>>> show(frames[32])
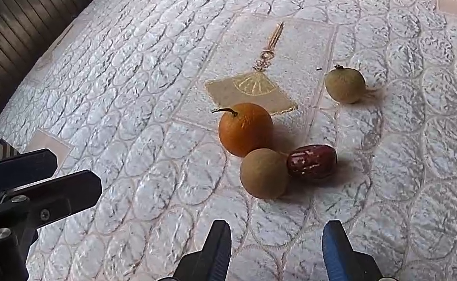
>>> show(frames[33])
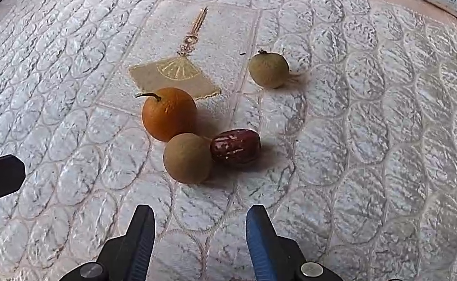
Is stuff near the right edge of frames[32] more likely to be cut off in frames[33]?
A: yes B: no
B
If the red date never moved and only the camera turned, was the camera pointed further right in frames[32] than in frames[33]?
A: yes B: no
B
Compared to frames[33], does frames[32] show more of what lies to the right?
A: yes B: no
B
